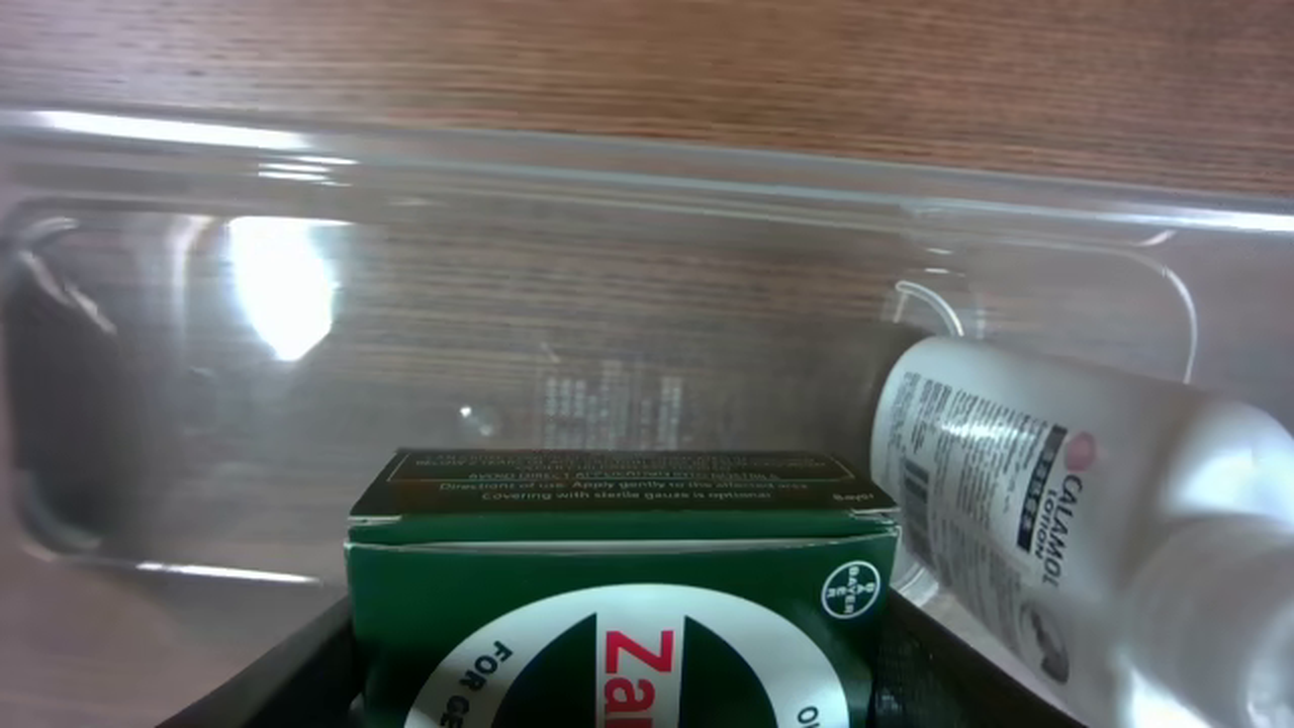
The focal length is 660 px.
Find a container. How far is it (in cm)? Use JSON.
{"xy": [308, 296], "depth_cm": 19.1}
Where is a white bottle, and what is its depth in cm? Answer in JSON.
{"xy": [1088, 484], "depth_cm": 10.8}
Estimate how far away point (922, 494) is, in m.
0.158
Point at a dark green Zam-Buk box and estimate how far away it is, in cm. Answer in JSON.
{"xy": [609, 589], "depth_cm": 7.3}
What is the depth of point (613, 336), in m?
0.192
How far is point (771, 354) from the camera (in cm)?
19.3
